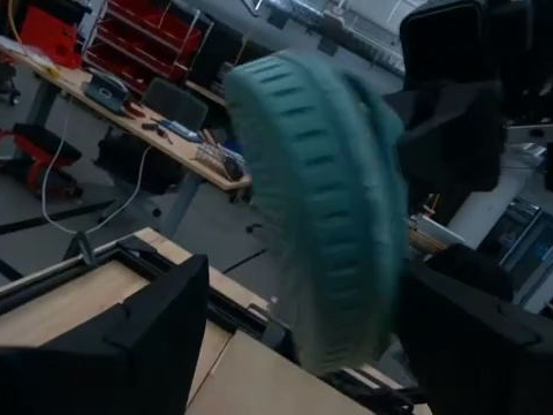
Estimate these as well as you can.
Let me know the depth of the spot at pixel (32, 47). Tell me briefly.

Somewhere near 7.6 ft.

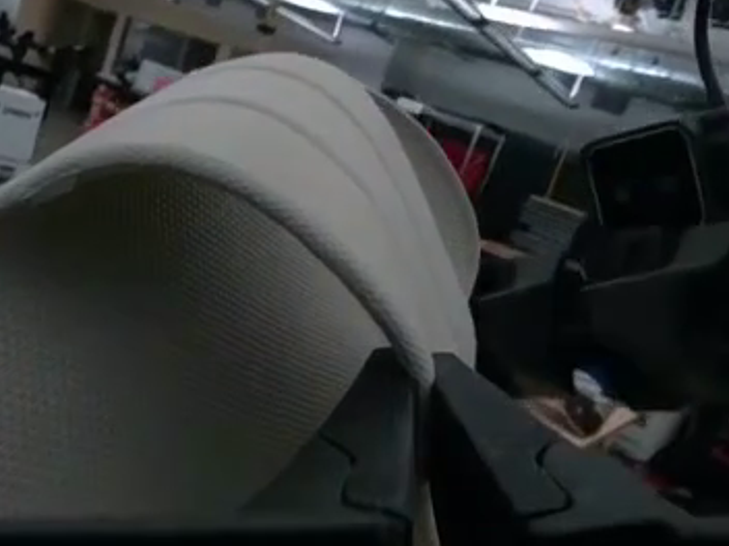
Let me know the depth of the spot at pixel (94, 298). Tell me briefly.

Somewhere near 0.4 ft.

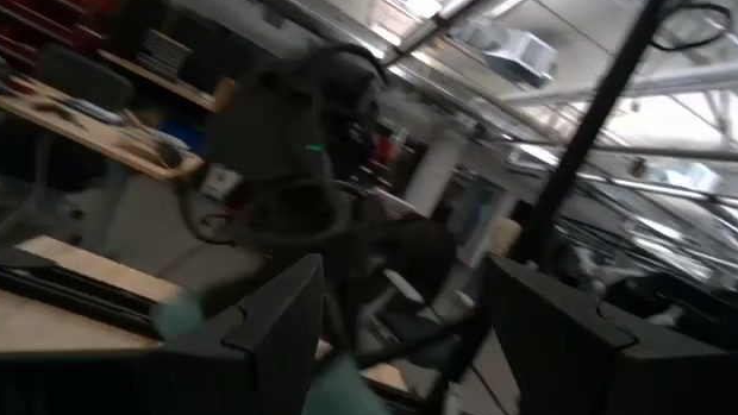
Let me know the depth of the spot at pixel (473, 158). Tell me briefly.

Somewhere near 18.0 ft.

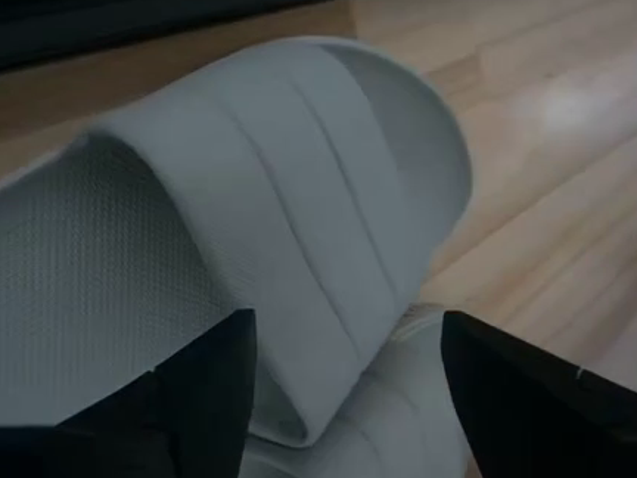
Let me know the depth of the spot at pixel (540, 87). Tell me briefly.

Somewhere near 0.9 ft.

